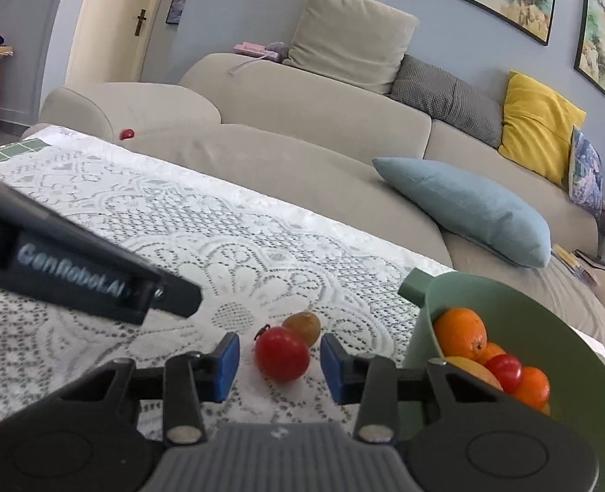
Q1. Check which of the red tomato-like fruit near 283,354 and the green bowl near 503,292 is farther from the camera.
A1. green bowl

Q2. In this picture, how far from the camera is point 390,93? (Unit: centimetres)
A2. 117.2

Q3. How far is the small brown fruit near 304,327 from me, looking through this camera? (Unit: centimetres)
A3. 20.6

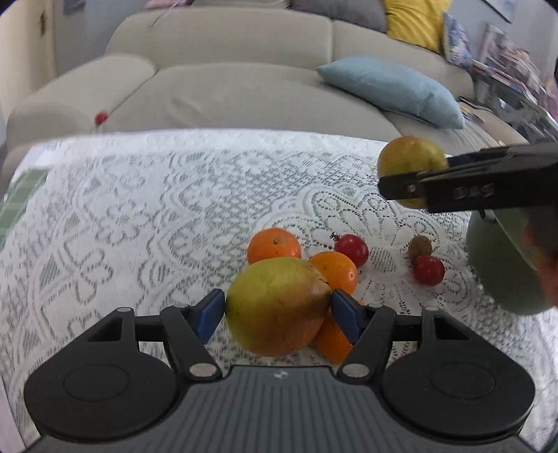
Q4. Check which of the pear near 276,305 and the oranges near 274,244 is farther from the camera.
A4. oranges

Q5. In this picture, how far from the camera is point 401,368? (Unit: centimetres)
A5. 5.7

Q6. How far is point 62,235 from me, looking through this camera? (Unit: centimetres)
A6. 21.3

